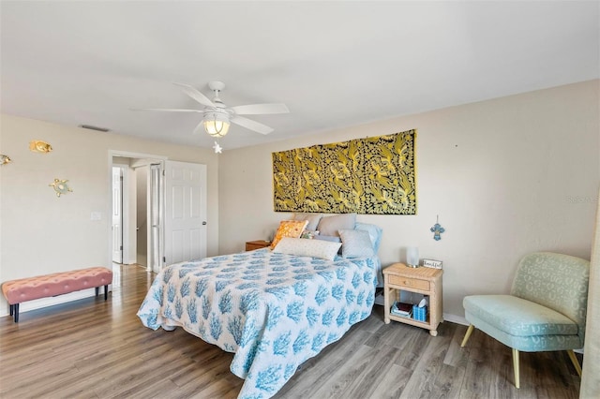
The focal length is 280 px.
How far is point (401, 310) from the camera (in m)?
3.052
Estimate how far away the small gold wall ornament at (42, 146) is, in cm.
358.9
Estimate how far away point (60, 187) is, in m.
3.773
